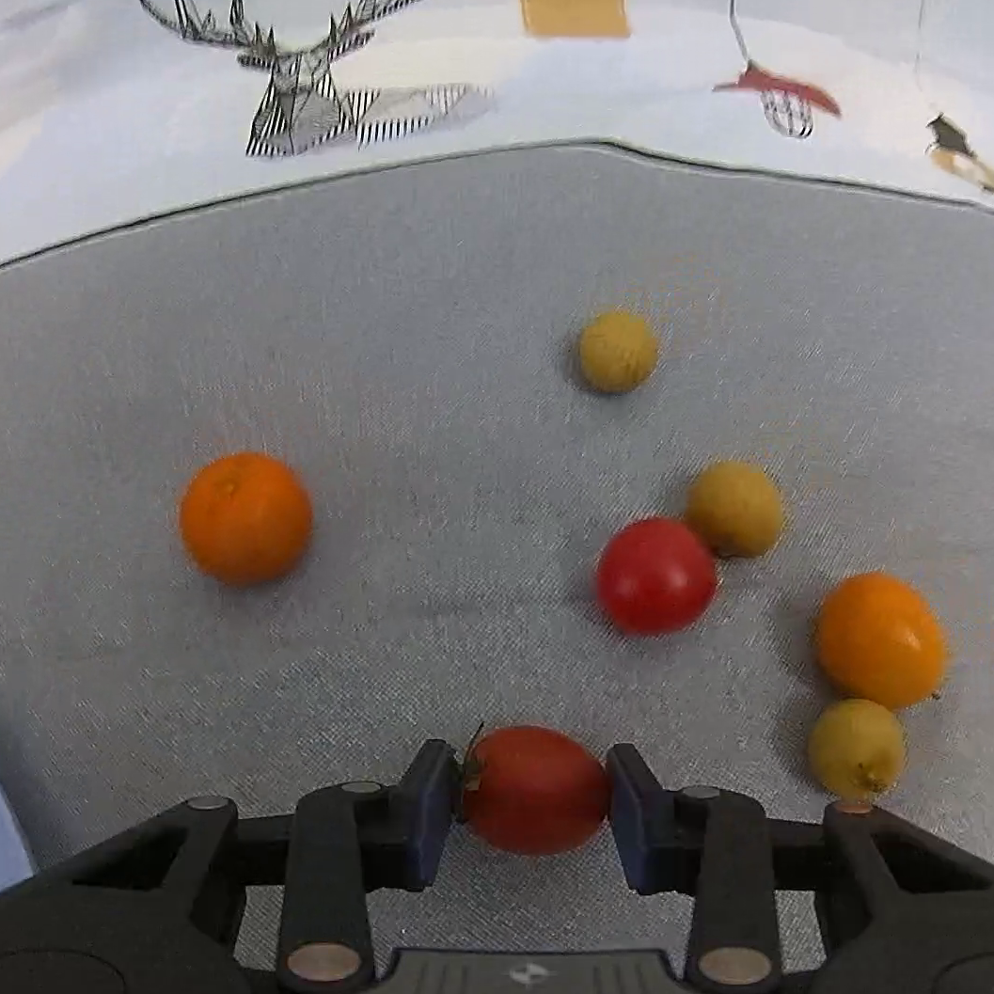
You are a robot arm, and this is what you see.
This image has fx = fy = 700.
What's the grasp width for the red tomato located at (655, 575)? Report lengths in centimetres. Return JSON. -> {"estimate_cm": 3.1}
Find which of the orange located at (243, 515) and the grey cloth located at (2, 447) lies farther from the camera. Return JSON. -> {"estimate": "grey cloth"}
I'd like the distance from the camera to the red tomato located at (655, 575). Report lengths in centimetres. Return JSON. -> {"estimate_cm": 17.4}
